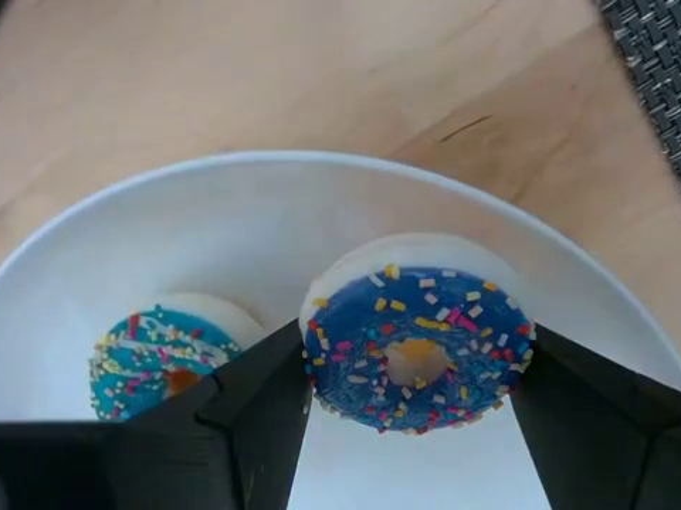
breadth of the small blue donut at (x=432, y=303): 0.04 m
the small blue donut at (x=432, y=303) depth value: 0.08 m
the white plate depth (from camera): 0.09 m
